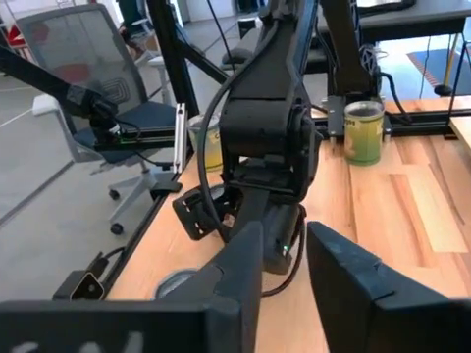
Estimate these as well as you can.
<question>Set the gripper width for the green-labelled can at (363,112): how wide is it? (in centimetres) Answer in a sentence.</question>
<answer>The green-labelled can at (363,112) is roughly 6.3 cm across.</answer>
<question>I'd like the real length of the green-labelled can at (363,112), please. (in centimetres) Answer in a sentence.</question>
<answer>The physical length of the green-labelled can at (363,112) comes to roughly 11.4 cm.</answer>
